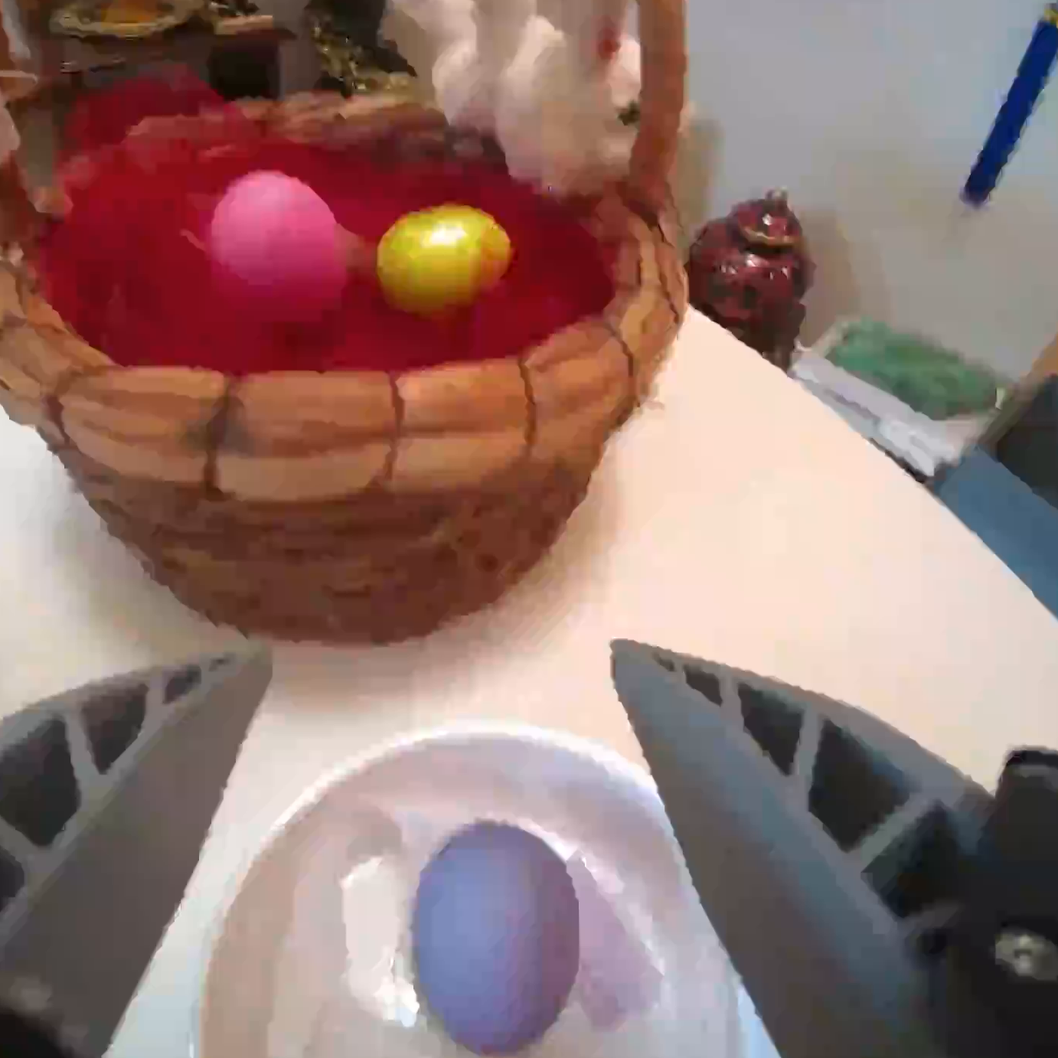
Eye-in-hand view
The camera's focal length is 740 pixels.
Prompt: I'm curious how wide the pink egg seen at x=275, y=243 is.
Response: 4.5 centimetres

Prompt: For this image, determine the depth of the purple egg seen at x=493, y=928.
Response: 16.7 centimetres

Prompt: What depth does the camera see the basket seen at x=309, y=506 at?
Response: 18.9 centimetres

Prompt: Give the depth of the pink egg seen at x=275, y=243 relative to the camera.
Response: 20.9 centimetres

